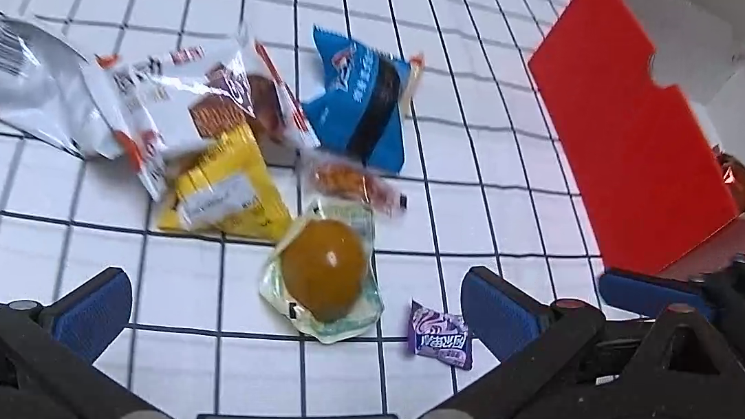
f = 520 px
Find the true width of the brown egg. I need it in centimetres.
Probably around 3.7 cm.
Please determine how far apart the yellow packet at (228, 191) and the brown egg at (323, 263) are. I need it in centimetres.
I get 5.1 cm.
What's the depth of the brown egg in this frame (centimetres)?
Looks like 21.2 cm.
